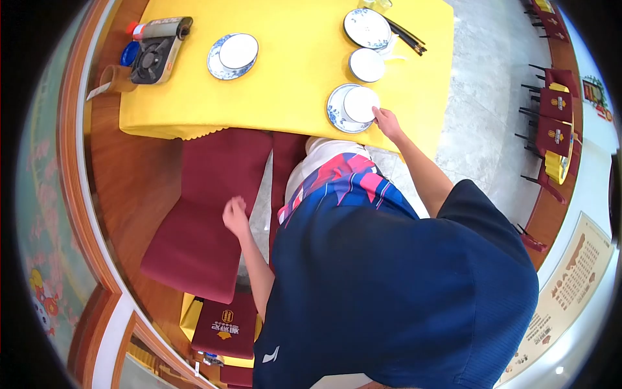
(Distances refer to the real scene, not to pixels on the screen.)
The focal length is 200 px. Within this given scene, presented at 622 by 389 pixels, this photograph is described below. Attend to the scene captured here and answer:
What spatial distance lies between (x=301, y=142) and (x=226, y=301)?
0.733 m

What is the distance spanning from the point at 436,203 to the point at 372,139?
34.0 centimetres

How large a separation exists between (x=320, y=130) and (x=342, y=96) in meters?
0.130

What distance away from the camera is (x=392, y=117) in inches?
20.62

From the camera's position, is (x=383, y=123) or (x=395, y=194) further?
(x=383, y=123)

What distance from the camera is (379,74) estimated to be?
507 millimetres

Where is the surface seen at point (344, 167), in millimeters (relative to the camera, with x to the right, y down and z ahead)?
(58, -79, 492)

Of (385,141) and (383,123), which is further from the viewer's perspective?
(385,141)

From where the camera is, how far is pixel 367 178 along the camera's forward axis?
380mm

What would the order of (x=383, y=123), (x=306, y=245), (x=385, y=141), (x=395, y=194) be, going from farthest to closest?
(x=385, y=141) > (x=383, y=123) > (x=395, y=194) > (x=306, y=245)

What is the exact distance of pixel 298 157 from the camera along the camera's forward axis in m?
0.890

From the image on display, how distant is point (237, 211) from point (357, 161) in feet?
1.203

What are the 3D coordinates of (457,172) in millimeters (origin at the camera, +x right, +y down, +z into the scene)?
(1397, -278, 1684)

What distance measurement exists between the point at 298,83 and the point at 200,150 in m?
0.603

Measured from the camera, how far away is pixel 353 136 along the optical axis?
62.7cm

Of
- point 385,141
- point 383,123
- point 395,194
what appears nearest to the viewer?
point 395,194

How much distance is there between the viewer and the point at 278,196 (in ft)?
3.167

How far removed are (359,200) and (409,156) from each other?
214mm

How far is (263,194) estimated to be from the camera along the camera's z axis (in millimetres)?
1474

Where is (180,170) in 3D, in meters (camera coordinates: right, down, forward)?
(-0.768, -0.153, 0.874)

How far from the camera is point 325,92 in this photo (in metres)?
0.550

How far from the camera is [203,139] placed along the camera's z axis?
0.813 meters
